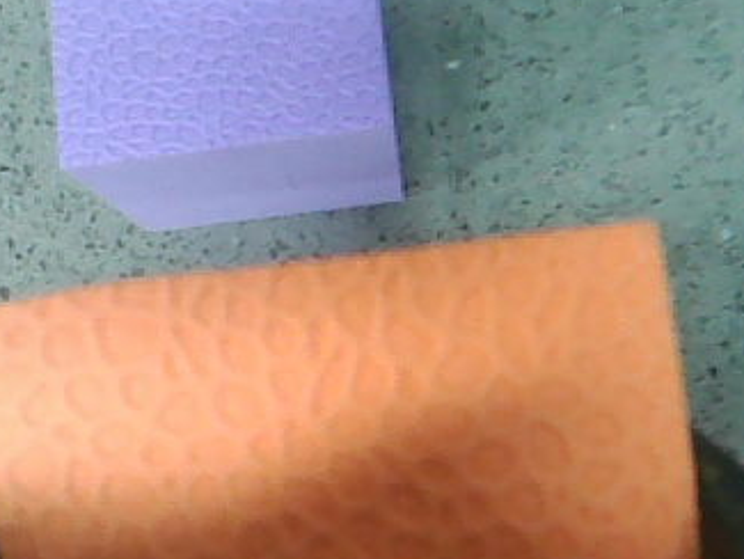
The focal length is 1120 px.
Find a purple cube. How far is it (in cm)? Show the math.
Location: (218, 30)
Endpoints: (53, 51), (378, 10)
Size in pixels = √((378 − 53)² + (51 − 10)²) = 328 px
True size ≈ 5.9 cm
Distance from the camera = focal length × true size / size in pixels = 1120 × 5.9 / 328 = 20.1 cm
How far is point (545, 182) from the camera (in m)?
0.249
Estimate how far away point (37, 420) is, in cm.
9.1
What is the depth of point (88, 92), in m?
0.201
